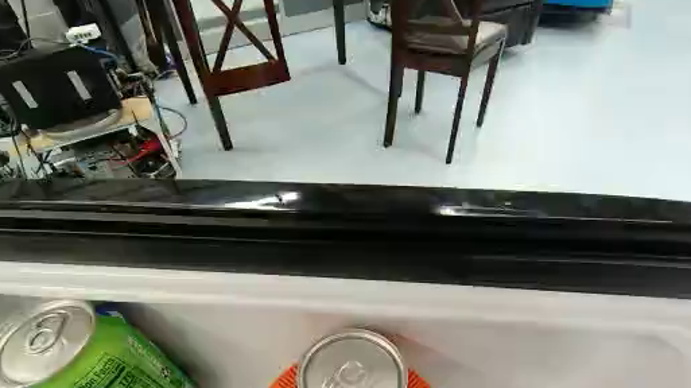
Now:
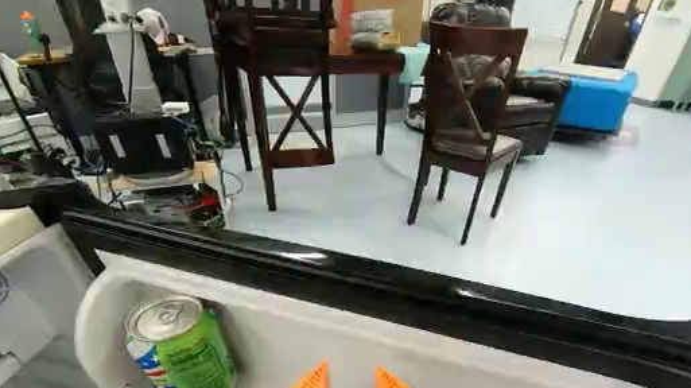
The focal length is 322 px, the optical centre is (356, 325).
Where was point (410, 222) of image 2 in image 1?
[386, 145]
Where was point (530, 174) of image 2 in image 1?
[517, 68]
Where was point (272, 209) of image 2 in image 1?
[228, 147]
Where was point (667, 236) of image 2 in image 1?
[668, 128]
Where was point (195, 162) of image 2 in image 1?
[123, 100]
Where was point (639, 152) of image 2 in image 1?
[633, 32]
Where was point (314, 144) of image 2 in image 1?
[262, 58]
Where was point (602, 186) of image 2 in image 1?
[597, 75]
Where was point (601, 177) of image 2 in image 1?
[594, 64]
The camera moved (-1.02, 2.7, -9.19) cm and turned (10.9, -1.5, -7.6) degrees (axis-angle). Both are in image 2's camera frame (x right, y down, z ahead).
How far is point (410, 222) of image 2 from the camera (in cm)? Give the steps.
In image 1: (386, 145)
Lens distortion: small
Without the rotation = (386, 145) rotated by (-10.9, 1.5, 7.6) degrees = (410, 223)
Parallax in y = 223 − 222 = 1 px, too small to triangulate
Estimated depth ≈ 193.2 cm
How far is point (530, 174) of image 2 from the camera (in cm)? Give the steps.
In image 1: (517, 68)
Lens distortion: small
Without the rotation = (517, 68) rotated by (-10.9, 1.5, 7.6) degrees = (534, 174)
Parallax in x = 534 − 530 = 4 px, too small to triangulate
Estimated depth ≈ 255.6 cm
